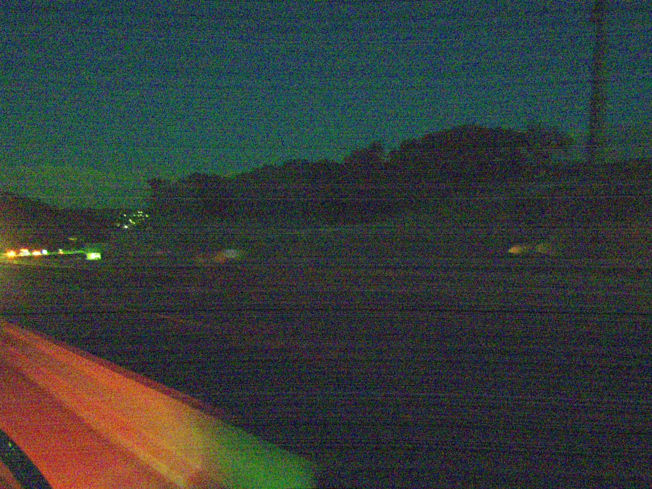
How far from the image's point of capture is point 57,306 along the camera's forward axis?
36.9ft

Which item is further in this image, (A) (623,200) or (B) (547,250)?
(A) (623,200)

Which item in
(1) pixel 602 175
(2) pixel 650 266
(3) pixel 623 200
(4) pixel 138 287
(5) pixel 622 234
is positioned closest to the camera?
(4) pixel 138 287

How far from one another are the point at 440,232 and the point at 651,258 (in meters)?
34.4

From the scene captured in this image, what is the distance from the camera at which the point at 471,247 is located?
7048cm

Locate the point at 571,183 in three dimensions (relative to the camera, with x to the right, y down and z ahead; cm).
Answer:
(4505, -1081, 7437)

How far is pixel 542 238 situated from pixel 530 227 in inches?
157

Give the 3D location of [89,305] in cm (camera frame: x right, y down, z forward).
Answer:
(-656, 166, 1134)

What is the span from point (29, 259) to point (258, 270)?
114ft

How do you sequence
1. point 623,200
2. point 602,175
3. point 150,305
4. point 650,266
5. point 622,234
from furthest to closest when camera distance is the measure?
point 602,175 → point 623,200 → point 622,234 → point 650,266 → point 150,305

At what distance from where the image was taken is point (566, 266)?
2198 inches

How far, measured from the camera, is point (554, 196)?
240 ft

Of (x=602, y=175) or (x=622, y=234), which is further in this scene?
(x=602, y=175)

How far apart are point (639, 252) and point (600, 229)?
979cm

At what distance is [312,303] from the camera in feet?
36.1

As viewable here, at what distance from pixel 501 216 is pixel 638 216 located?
20.9 meters

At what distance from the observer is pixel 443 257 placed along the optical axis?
6959 cm

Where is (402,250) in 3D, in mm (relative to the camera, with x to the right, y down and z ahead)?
(14455, 986, 76758)

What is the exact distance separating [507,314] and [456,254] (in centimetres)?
6283

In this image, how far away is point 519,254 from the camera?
62.1 meters

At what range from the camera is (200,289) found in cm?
1514

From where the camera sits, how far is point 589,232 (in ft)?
204
